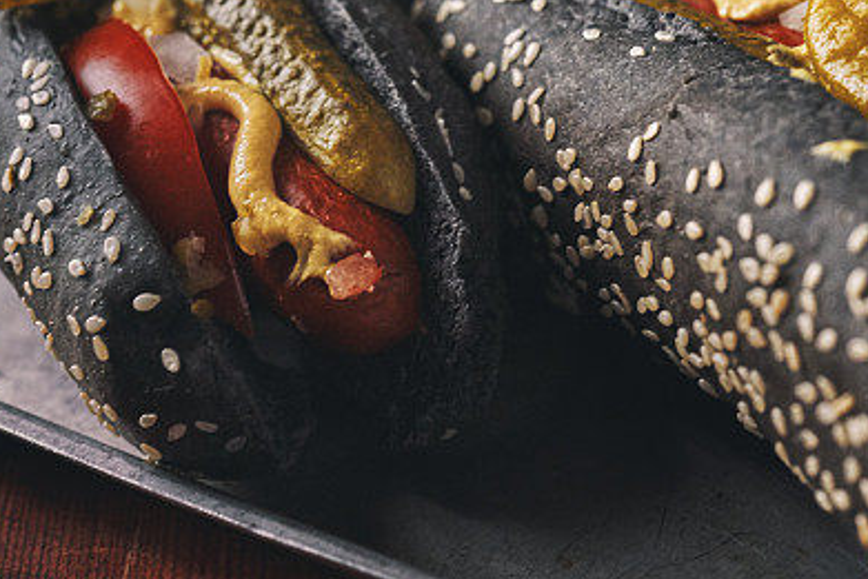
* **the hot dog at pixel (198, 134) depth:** 37.7 centimeters.
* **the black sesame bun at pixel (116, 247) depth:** 35.9 centimeters.
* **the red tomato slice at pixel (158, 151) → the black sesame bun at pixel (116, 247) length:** 1.8 centimeters.
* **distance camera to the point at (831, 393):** 33.4 centimeters.
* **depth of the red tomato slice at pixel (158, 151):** 37.0 centimeters.
